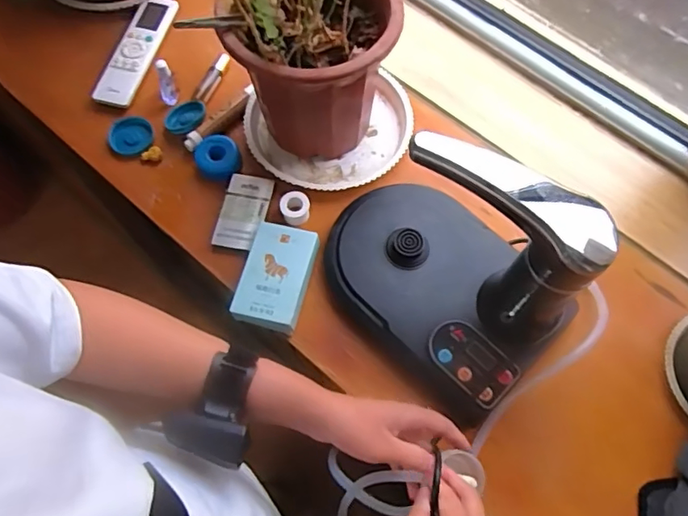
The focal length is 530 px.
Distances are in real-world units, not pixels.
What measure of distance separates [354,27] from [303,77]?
0.108 metres

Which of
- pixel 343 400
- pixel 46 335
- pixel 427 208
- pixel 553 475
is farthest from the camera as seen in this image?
pixel 427 208

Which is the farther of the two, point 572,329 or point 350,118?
point 350,118

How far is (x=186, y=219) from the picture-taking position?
0.662 metres

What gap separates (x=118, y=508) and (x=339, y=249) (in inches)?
14.31

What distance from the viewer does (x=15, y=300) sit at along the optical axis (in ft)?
1.193

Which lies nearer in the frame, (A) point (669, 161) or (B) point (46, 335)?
(B) point (46, 335)

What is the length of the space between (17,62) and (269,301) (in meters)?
0.500

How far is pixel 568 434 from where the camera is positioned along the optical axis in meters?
0.556

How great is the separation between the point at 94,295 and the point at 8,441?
0.589 ft

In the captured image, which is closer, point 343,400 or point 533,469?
point 343,400

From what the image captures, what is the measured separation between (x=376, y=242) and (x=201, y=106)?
298mm

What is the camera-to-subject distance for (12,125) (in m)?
1.456

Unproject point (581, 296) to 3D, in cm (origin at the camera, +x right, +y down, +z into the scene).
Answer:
(26.6, 4.3, 57.9)

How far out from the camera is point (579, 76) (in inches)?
28.38

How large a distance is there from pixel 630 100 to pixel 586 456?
466mm

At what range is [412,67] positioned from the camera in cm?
71.9

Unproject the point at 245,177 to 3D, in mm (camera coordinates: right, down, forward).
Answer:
(-119, -99, 671)

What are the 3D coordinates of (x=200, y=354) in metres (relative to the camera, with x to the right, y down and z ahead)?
(-0.121, 0.083, 0.456)

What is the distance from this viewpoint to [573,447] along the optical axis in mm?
551

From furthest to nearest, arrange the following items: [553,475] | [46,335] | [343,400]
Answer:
[553,475] > [343,400] > [46,335]

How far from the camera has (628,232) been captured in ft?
2.133

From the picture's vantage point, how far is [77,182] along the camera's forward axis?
158.6 cm
